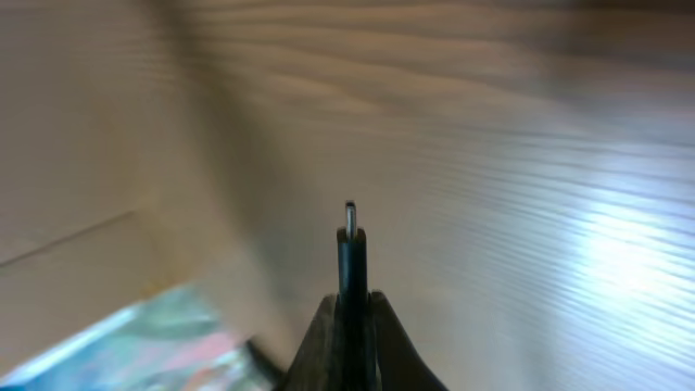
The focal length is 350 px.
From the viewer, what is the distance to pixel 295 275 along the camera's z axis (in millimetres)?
323

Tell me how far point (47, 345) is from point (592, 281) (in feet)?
2.968

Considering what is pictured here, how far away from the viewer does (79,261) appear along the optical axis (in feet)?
2.236

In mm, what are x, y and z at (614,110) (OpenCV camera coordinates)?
(83, -26, 107)

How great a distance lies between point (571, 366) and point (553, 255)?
2.24 inches

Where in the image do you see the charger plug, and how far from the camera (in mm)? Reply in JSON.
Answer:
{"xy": [350, 249], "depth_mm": 86}

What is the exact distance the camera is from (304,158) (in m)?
0.236

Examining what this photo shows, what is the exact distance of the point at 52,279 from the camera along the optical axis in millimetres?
658

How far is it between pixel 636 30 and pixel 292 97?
166mm

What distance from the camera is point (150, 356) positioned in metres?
0.843

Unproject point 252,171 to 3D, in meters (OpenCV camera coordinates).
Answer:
(-0.078, -0.019, 0.299)

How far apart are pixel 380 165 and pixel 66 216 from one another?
0.707 m

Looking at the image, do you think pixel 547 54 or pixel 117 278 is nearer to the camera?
pixel 547 54

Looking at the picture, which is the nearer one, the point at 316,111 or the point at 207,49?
the point at 316,111

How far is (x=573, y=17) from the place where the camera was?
105 mm

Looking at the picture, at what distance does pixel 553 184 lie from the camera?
0.422ft

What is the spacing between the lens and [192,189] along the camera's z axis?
437mm

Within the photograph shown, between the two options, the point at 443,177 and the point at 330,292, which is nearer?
the point at 443,177
